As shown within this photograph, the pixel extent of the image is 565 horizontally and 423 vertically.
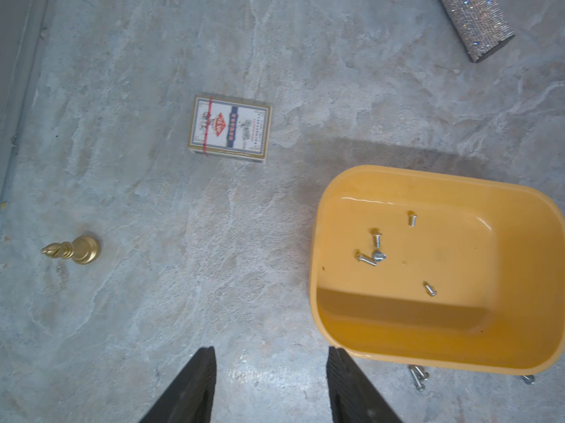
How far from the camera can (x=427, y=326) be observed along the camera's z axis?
270 millimetres

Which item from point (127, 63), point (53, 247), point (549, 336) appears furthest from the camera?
point (127, 63)

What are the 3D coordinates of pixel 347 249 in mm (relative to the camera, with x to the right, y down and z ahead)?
(74, 42, 274)

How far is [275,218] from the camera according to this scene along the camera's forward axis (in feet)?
0.90

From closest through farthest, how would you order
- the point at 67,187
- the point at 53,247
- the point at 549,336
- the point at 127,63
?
the point at 53,247
the point at 549,336
the point at 67,187
the point at 127,63

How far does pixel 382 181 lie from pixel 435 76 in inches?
6.85

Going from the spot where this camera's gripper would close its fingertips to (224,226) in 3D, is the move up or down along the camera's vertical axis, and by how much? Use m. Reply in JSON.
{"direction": "up", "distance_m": 0.038}

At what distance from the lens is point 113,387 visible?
23.8 centimetres

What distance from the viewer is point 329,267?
270 mm

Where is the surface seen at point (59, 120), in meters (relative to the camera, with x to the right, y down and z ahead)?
(-0.258, -0.099, 0.268)

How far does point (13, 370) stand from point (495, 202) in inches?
21.16

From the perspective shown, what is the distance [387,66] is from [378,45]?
28 mm

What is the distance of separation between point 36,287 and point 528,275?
1.721 feet

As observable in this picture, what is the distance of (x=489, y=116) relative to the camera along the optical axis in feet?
1.02

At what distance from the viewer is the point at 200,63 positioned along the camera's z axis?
0.952ft

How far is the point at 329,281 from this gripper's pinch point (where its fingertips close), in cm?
18.6

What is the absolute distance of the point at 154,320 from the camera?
250 mm

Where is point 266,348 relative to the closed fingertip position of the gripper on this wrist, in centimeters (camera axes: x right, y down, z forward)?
(-1.4, 8.8, 16.4)

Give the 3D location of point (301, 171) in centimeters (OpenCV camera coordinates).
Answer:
(2.1, -4.4, 28.4)

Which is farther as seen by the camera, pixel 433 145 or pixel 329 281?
pixel 433 145

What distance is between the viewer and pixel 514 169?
0.31 m

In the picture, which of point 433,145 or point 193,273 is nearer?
point 193,273

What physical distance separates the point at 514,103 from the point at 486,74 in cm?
4.9

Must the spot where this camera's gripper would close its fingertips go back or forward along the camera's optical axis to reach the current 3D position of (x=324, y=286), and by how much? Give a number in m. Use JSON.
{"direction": "forward", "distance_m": 0.174}

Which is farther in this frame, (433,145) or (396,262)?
(433,145)

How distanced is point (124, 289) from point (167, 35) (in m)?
0.28

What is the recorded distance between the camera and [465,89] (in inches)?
12.36
